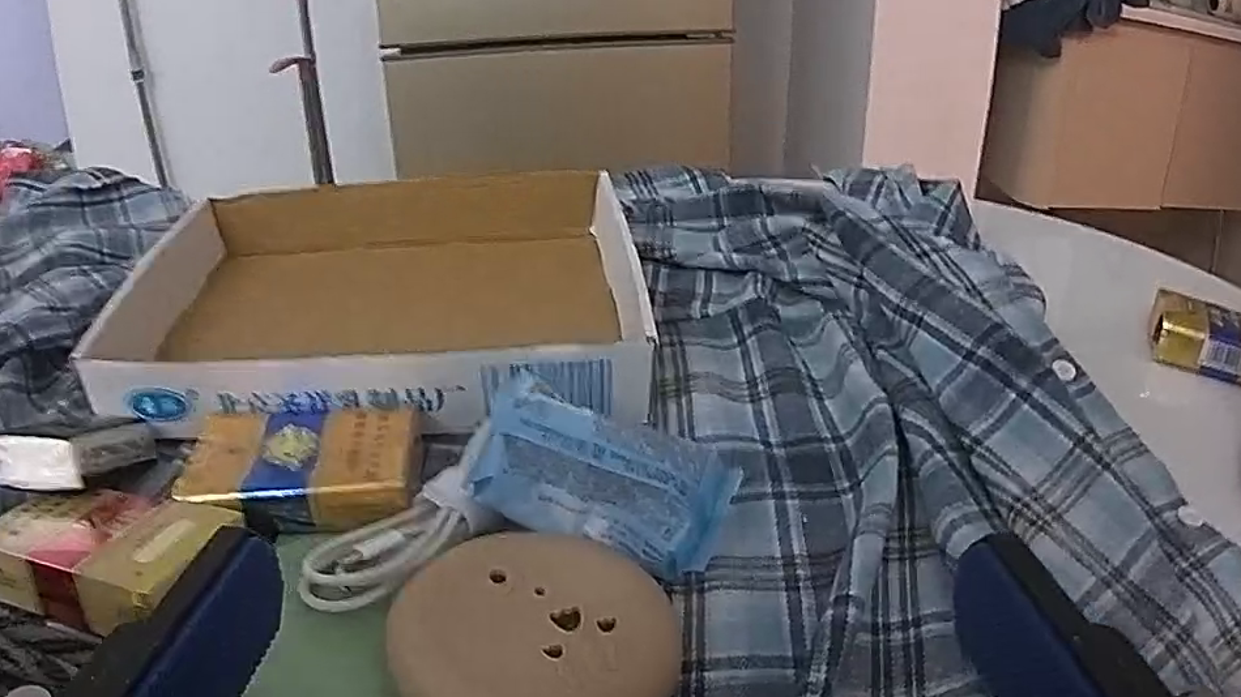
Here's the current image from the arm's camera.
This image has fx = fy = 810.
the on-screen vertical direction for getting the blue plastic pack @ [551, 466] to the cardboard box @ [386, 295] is up
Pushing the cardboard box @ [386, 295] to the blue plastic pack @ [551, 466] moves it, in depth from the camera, closer
